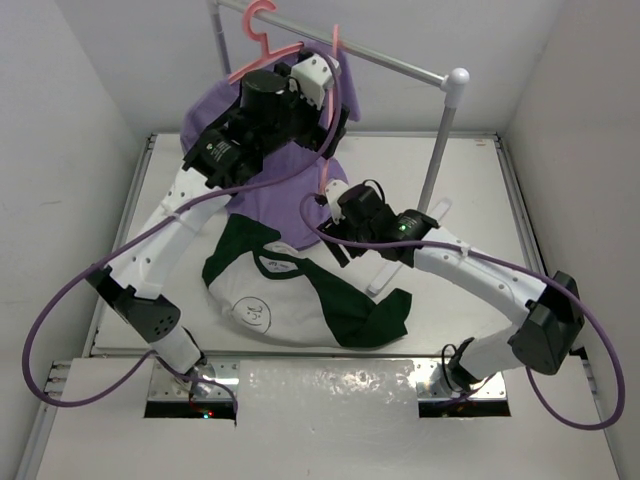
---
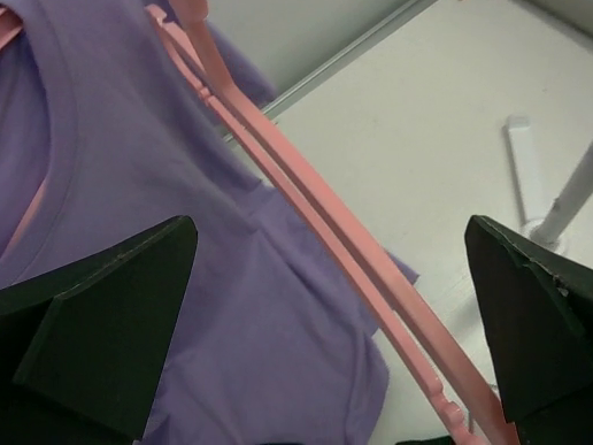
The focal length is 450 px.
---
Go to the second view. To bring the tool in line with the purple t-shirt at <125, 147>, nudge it left.
